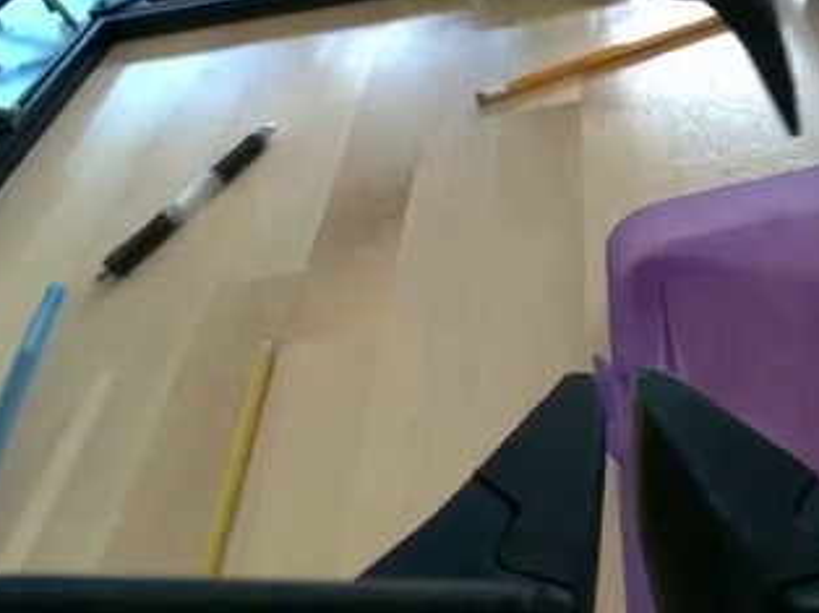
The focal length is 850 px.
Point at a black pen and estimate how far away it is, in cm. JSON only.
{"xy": [131, 251], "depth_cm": 45.3}
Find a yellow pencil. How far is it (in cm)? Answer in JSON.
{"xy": [243, 442], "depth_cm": 34.5}
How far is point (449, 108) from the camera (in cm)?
51.6
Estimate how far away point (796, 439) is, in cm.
29.4
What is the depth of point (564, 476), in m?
0.07
